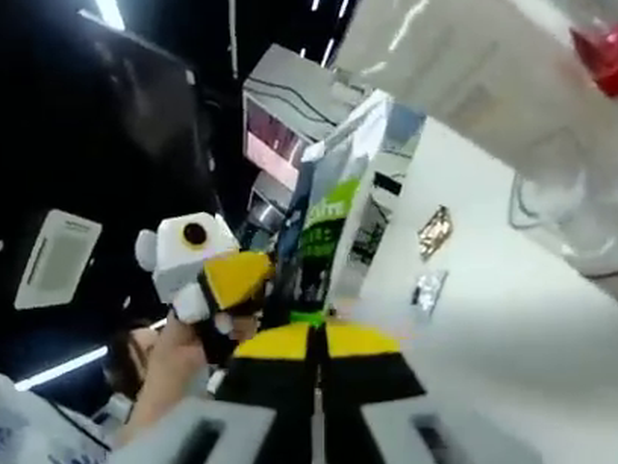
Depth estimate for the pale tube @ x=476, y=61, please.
6.8 cm

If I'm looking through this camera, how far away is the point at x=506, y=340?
18.8 cm

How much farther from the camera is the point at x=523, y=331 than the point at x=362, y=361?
8.7 cm

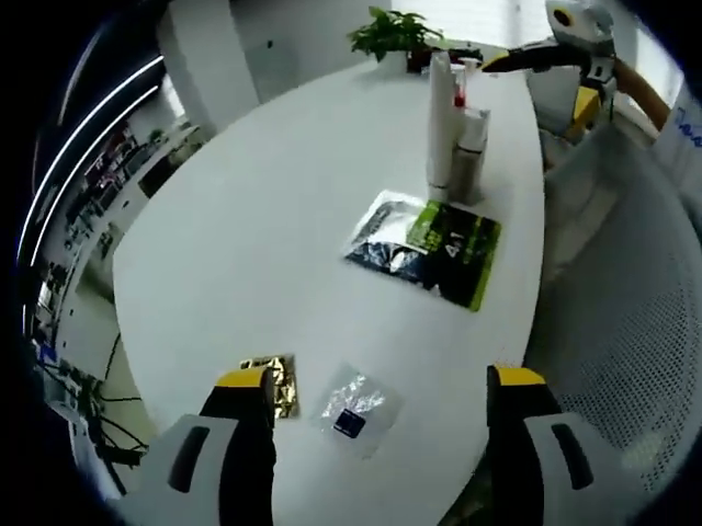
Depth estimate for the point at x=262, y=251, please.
28.0 cm

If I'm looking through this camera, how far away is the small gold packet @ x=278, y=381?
19.0 cm

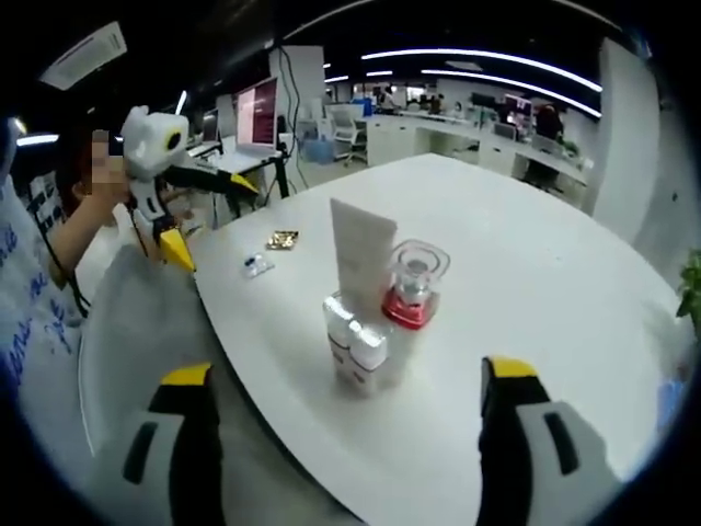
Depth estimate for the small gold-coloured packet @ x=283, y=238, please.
47.6 cm

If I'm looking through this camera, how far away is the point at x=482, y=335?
26.6 cm

